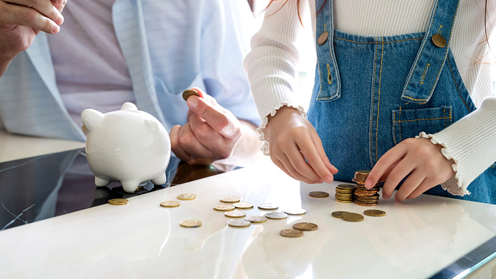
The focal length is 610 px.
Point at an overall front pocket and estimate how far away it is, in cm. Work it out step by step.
Pixel: (419, 122)
Edge pixels: (393, 128), (451, 115)
Apparent size = √((451 − 393)² + (128 − 115)²) = 59 px
Physical size ≈ 7.2 cm
Depth = focal length × physical size ÷ apparent size = 610 × 7.2 ÷ 59 = 74.4 cm
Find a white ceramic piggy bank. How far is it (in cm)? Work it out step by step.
Pixel: (126, 147)
Edge pixels: (81, 118), (164, 170)
Apparent size = √((164 − 81)² + (170 − 118)²) = 98 px
Physical size ≈ 11.2 cm
Depth = focal length × physical size ÷ apparent size = 610 × 11.2 ÷ 98 = 69.7 cm
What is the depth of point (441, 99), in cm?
72.5
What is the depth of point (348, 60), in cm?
77.3
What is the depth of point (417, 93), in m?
0.724
